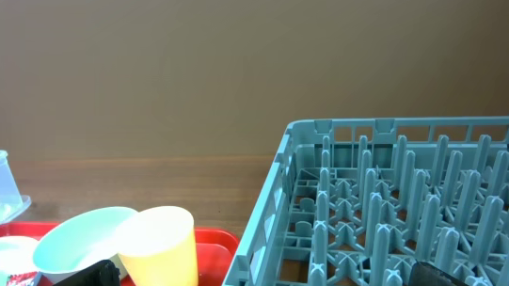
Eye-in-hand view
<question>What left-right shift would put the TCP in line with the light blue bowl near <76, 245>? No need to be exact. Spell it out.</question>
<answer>Left by twenty-four centimetres</answer>
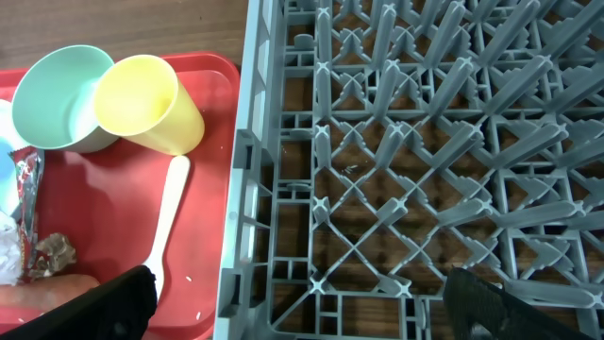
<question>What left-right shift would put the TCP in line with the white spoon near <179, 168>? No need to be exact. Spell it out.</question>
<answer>Left by twelve centimetres</answer>
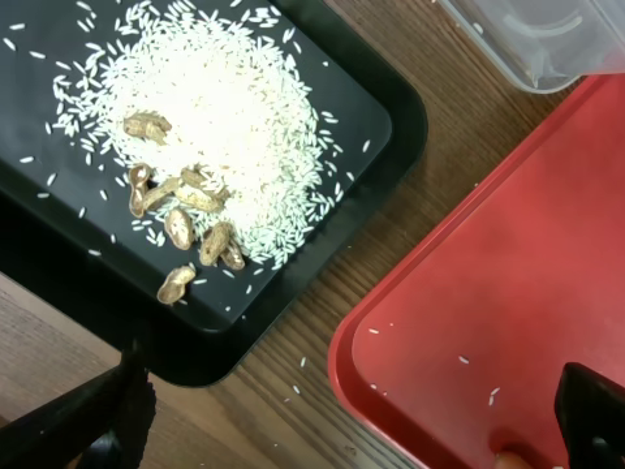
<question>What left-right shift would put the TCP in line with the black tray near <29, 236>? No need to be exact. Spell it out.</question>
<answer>Left by seventeen centimetres</answer>
